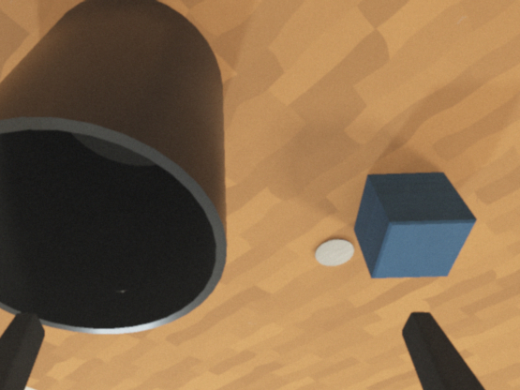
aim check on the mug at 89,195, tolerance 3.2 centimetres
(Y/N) N
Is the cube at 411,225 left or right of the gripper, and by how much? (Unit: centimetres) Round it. It's 9 centimetres right.
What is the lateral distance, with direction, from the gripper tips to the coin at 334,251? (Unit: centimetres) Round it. About 7 centimetres right.
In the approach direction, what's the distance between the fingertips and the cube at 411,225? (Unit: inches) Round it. Looks like 3 inches.
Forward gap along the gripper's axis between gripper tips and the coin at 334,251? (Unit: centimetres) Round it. About 11 centimetres along the axis.
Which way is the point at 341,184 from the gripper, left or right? It's right for the point at 341,184.
